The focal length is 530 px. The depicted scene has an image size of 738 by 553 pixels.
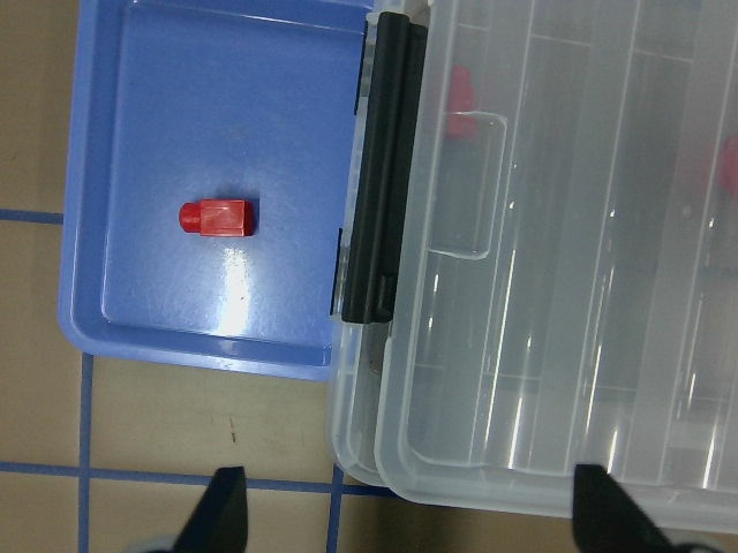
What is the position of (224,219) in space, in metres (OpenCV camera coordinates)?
(-0.127, -0.048, 0.453)

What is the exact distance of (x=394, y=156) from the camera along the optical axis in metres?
0.31

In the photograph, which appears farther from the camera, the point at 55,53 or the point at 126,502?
the point at 126,502

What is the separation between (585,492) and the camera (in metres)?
0.14

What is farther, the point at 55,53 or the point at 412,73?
the point at 55,53

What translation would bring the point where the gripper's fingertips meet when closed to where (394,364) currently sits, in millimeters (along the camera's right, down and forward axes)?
(1, -5, 161)

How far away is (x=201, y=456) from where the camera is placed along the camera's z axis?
19.76 inches

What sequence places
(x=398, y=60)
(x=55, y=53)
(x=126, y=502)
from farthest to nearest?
(x=126, y=502) → (x=55, y=53) → (x=398, y=60)

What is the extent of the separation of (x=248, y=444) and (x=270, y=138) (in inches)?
11.14

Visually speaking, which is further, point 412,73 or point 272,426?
point 272,426

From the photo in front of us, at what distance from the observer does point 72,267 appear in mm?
453

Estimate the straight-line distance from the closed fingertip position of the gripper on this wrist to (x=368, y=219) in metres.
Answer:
0.18

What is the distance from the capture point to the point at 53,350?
1.595 ft

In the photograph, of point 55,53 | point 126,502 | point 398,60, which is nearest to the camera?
point 398,60

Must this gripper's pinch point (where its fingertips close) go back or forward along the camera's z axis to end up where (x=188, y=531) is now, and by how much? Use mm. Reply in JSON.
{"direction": "back", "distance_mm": 49}

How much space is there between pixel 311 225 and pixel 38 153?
24.7 cm

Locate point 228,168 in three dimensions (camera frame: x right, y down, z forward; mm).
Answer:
(-129, -95, 474)

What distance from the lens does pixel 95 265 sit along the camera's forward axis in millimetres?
470

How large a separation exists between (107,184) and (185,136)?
80mm

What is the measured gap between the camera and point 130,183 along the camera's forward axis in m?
0.47

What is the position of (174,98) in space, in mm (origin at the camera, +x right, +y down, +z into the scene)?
(-174, -155, 465)

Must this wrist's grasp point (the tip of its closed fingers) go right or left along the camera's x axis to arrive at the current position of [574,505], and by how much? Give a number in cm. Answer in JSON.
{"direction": "right", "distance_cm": 4.2}

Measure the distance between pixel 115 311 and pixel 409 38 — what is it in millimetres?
355

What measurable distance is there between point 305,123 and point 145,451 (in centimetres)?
33.7

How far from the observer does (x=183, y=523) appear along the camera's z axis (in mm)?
509

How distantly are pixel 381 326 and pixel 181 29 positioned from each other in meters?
0.32

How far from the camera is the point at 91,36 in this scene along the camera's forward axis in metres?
0.44
